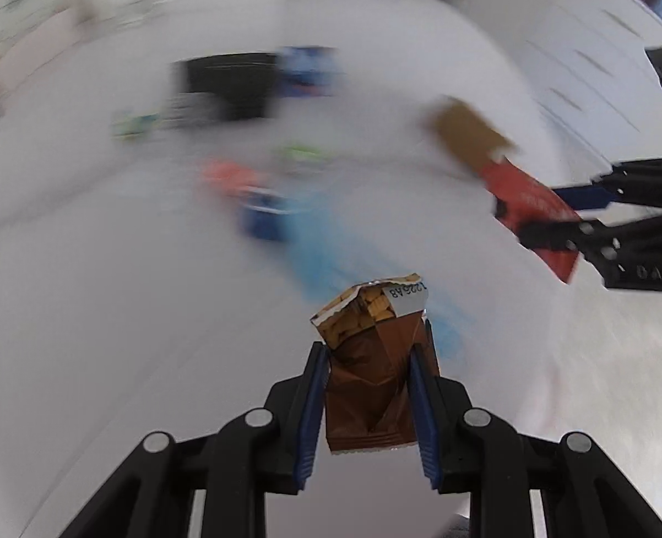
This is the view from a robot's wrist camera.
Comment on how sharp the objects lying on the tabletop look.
They are badly blurred.
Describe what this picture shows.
A gripper holds a torn brown packet over a white table with several blurry items on it, while another gripper at the right holds a red packet.
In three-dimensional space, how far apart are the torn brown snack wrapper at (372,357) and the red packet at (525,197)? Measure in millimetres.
137
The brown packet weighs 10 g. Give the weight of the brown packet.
10 g
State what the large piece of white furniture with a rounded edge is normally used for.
Putting things on
